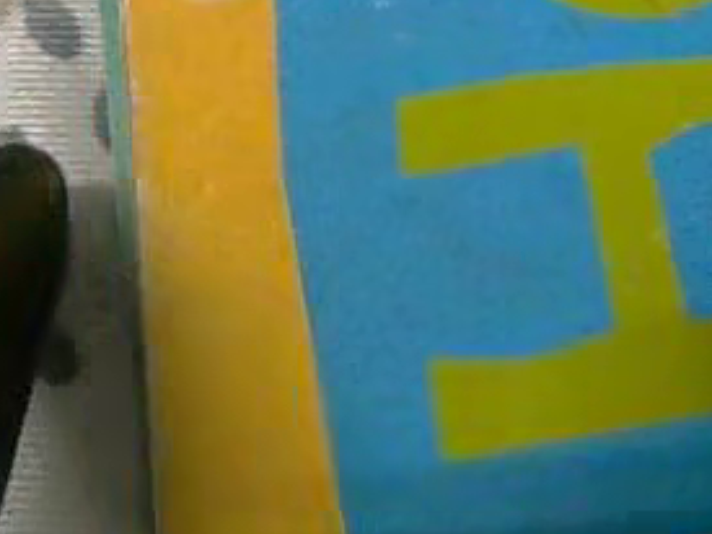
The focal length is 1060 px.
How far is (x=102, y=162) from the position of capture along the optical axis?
4.17 inches

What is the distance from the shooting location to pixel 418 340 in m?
0.10

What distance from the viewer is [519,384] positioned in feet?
0.31

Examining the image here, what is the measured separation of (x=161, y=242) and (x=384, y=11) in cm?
3.1

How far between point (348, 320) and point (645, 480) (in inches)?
1.16

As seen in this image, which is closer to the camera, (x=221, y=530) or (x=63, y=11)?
(x=221, y=530)

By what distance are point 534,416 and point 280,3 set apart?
0.04 meters

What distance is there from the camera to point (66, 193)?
0.10 meters

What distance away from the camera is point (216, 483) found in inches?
3.63

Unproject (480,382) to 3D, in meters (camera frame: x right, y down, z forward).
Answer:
(0.011, 0.010, 0.096)

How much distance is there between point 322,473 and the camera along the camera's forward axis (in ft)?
0.30

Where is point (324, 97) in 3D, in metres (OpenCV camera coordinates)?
(-0.003, -0.016, 0.100)

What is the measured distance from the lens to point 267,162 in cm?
9.8

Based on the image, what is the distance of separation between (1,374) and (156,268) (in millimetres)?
18

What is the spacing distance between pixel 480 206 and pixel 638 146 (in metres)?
0.02

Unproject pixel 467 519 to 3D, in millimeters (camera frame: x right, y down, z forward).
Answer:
(9, 21, 93)

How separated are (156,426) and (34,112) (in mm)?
38

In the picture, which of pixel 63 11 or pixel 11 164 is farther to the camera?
pixel 63 11

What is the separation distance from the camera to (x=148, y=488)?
9.8cm

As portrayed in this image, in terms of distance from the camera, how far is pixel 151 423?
0.306 ft
